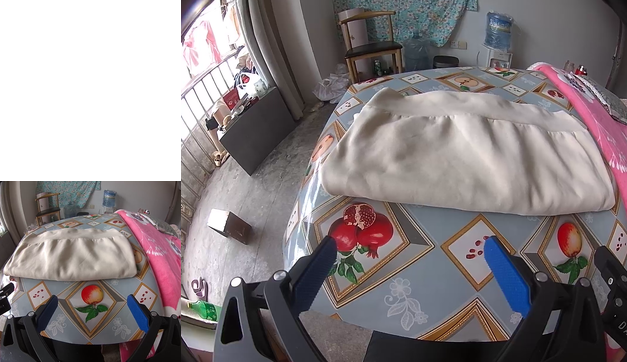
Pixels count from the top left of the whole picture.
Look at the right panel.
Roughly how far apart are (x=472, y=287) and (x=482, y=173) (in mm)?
132

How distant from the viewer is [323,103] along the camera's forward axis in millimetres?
1348

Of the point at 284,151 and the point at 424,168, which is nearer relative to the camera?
the point at 424,168

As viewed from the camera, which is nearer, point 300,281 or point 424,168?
point 300,281

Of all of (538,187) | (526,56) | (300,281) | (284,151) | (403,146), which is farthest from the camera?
(526,56)

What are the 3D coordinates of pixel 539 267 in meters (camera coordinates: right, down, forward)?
(0.161, 0.101, 0.150)

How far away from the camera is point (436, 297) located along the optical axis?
0.151m

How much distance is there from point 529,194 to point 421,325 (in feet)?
0.616

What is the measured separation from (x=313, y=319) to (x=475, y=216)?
28.80 inches

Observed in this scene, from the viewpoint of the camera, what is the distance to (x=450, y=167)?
22.0 cm

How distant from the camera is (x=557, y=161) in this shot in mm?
200

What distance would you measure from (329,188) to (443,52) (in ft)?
6.074

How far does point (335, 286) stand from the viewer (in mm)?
165

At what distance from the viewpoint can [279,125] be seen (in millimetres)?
1063

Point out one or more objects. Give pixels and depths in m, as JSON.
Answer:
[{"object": "table", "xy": [408, 284], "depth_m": 0.162}, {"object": "cream garment", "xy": [467, 158], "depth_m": 0.224}]

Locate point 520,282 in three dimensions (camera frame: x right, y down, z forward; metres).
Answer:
(0.053, 0.046, 0.059)

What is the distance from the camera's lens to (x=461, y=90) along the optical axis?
0.394 m

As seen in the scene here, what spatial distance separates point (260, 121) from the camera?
905mm
